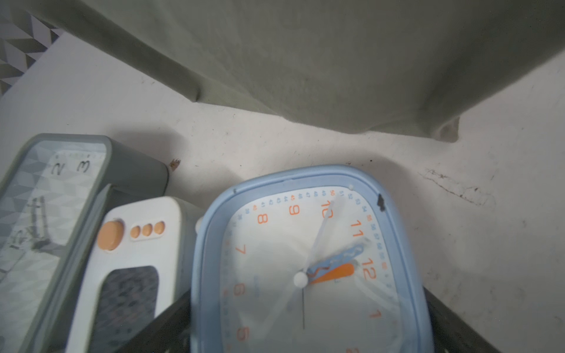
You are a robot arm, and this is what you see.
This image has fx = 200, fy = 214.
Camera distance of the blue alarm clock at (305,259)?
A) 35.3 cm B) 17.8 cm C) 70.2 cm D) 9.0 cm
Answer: D
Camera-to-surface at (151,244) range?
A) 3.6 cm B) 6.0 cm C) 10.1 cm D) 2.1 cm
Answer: C
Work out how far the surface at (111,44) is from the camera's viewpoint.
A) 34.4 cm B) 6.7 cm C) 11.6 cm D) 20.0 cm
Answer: C
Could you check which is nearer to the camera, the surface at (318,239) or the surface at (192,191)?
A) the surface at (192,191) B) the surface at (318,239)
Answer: B
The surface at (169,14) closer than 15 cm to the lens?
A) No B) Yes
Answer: B
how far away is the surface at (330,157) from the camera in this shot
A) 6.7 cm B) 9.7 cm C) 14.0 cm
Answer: C
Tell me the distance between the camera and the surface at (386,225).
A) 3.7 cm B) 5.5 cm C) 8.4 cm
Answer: C
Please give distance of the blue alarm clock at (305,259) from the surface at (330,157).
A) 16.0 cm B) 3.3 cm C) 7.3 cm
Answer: C
